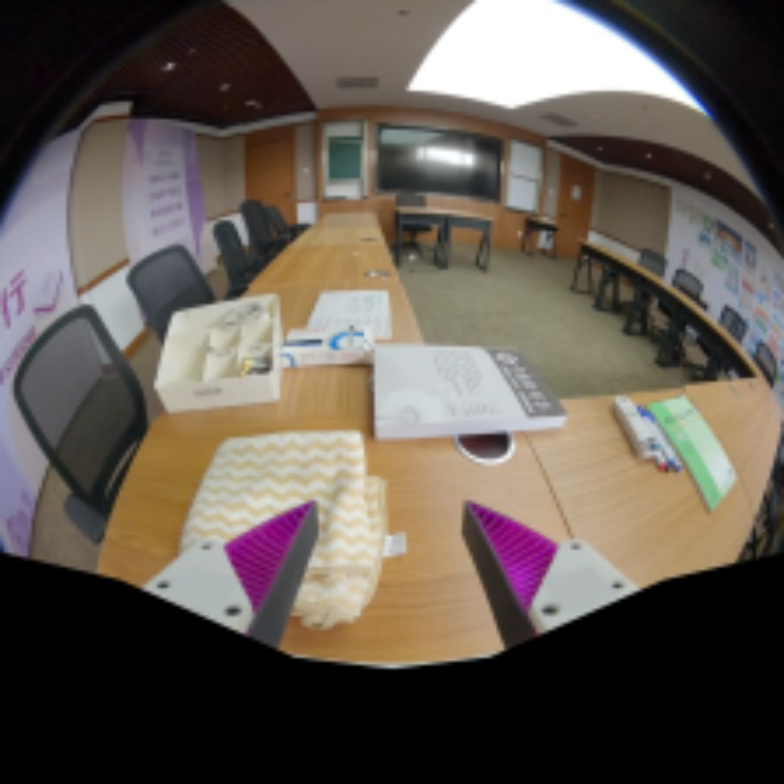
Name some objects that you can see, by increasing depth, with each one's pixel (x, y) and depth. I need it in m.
1. yellow white chevron cloth: [250, 481], 0.265 m
2. thick white book: [418, 390], 0.444 m
3. white storage box: [204, 351], 0.473 m
4. white paper sheet: [334, 309], 0.700 m
5. black mesh office chair: [166, 281], 0.973 m
6. black mesh office chair: [232, 250], 1.510 m
7. black mesh office chair: [264, 243], 2.040 m
8. black mesh office chair: [285, 232], 2.508 m
9. wooden door: [267, 162], 3.929 m
10. green chalkboard: [344, 152], 4.001 m
11. large black screen: [411, 159], 4.164 m
12. wooden door: [575, 180], 4.382 m

